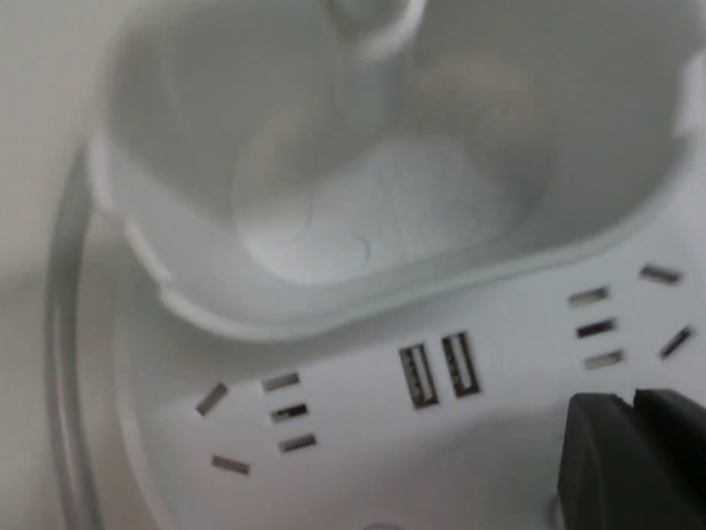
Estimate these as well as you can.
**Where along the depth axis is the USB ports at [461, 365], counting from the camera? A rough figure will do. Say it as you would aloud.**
Five inches.

